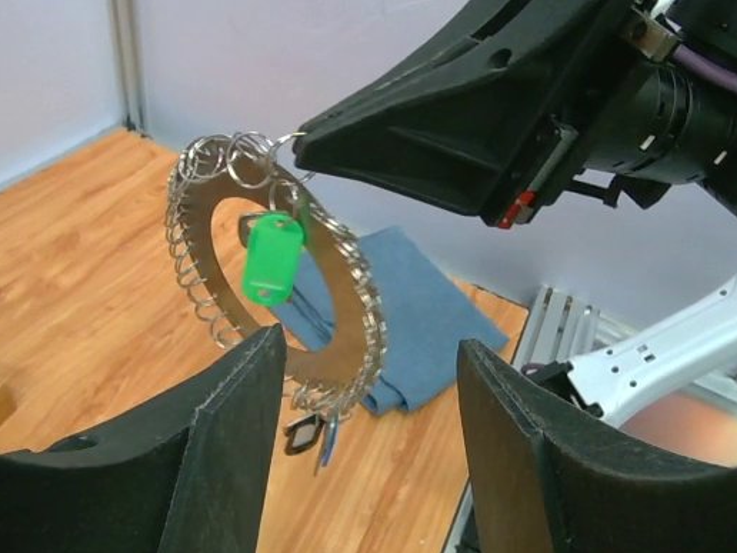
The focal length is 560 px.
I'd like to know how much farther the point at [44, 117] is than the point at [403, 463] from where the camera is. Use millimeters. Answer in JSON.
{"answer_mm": 234}
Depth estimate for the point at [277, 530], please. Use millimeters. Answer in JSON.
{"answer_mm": 500}
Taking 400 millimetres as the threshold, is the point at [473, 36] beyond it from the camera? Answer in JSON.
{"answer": false}
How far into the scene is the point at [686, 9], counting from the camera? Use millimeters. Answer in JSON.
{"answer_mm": 232}
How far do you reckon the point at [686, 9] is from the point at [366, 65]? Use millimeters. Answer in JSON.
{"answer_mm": 545}
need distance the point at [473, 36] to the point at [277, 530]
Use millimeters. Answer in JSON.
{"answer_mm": 450}
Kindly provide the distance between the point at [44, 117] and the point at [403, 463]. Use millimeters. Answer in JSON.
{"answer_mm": 699}
